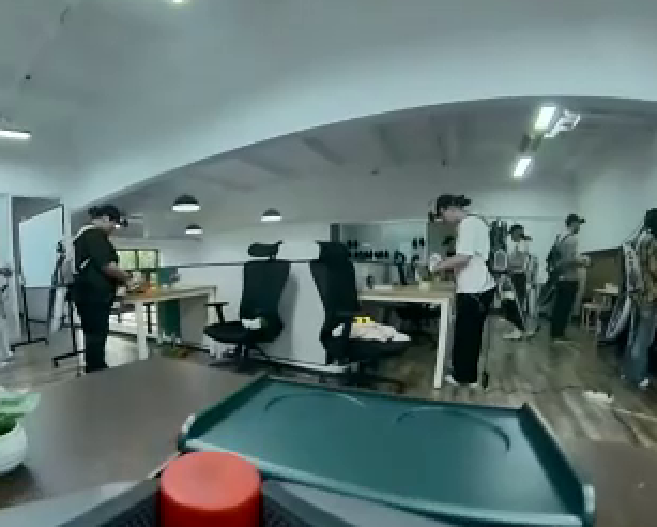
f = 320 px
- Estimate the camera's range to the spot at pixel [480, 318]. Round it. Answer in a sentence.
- The picture puts the spot at pixel [480, 318] at a depth of 2.7 meters.
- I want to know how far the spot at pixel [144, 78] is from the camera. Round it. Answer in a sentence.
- In this image, the depth of the spot at pixel [144, 78] is roughly 3.6 meters.
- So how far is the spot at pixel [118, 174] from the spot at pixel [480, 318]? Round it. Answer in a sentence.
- Taking depth into account, the spot at pixel [118, 174] and the spot at pixel [480, 318] are 4.6 meters apart.
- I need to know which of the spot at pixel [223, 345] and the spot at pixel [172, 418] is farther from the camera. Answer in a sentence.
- Comparing how far the spot at pixel [223, 345] and the spot at pixel [172, 418] are from the camera, the farther is the spot at pixel [223, 345].
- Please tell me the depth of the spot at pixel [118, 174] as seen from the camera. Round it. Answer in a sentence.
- Seen from the camera, the spot at pixel [118, 174] lies at a depth of 3.9 meters.
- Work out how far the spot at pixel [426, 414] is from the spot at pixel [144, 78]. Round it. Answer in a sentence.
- The vector from the spot at pixel [426, 414] to the spot at pixel [144, 78] has a length of 4.8 meters.
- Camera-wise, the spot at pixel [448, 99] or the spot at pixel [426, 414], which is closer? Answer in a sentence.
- Between the spot at pixel [448, 99] and the spot at pixel [426, 414], the lens is nearest to the spot at pixel [426, 414].
